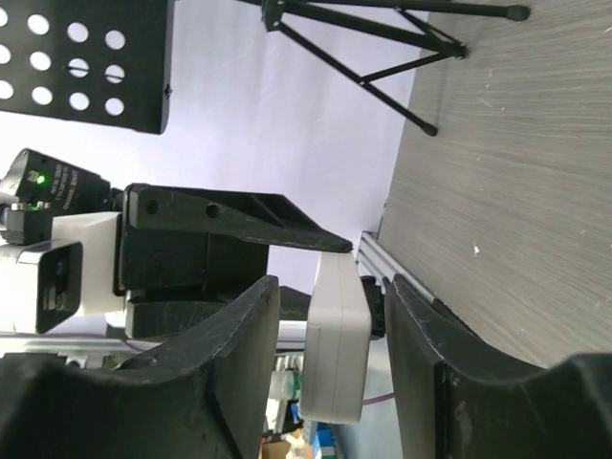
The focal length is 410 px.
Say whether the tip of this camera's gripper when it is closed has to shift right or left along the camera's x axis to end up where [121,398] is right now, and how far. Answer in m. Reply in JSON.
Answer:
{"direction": "left", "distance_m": 0.030}

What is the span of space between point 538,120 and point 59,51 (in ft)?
1.963

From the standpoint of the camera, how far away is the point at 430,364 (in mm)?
67

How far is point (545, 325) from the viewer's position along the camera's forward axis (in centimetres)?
41.6

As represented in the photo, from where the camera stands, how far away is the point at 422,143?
0.722 meters

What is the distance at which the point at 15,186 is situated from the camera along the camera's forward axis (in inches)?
10.33

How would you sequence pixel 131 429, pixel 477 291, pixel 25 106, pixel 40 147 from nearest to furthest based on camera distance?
1. pixel 131 429
2. pixel 477 291
3. pixel 25 106
4. pixel 40 147

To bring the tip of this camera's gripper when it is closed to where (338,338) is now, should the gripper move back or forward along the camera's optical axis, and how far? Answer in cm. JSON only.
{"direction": "back", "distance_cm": 2.7}

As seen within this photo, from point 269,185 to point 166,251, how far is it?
2.071 feet

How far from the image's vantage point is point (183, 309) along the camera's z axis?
9.57 inches

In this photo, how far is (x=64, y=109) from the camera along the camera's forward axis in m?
0.575

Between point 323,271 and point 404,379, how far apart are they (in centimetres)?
9.3

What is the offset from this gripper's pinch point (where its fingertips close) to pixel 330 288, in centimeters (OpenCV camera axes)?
(-0.1, 0.4, 0.3)

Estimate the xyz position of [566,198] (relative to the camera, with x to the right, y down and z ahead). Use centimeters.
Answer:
(27.1, -3.2, 40.7)

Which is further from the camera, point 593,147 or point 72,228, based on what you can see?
point 593,147

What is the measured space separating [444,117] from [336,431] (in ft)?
2.433

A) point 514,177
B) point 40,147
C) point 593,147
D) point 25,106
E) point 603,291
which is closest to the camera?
point 603,291

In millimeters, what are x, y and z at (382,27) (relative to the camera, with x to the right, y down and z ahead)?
(108, -283, 570)

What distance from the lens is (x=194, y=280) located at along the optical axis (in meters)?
0.261

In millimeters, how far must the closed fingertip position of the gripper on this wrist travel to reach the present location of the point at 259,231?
100

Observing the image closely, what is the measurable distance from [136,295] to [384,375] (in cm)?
61.8

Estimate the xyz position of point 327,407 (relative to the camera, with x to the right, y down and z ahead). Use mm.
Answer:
(7, 54, 124)

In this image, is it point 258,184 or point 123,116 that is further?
point 258,184

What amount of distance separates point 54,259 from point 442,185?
56.1 cm

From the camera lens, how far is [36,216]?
0.211 metres

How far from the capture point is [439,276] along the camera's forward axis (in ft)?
2.063
